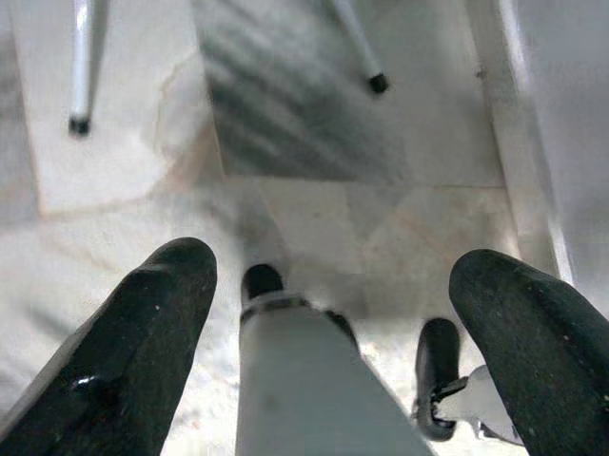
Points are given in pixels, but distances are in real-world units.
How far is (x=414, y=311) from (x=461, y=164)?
0.882 feet

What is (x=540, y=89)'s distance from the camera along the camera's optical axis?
1.892ft

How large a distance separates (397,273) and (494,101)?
34.7cm

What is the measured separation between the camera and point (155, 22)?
0.632m

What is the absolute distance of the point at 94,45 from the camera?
618 mm

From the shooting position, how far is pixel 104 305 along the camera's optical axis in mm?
67

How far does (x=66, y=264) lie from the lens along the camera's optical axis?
600 millimetres

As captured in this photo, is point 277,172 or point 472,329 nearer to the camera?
point 472,329

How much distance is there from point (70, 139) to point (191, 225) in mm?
237

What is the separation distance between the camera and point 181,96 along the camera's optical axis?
0.631 metres

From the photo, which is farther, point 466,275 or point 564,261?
point 564,261

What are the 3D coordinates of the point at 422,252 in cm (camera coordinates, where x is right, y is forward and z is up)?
(19.6, 66.1, -3.7)

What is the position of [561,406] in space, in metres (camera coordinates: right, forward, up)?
(0.042, 0.064, -0.029)

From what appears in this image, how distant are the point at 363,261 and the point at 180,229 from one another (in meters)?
0.306

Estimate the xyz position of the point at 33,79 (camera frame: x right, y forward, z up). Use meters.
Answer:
(-0.438, 0.607, 0.243)

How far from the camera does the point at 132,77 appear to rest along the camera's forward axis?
0.623 meters

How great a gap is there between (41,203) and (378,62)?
1.975ft

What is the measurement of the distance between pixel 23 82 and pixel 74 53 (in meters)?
0.111

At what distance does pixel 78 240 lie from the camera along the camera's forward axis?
23.76 inches

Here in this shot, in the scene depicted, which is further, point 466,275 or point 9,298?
point 9,298

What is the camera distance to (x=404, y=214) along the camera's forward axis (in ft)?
2.168
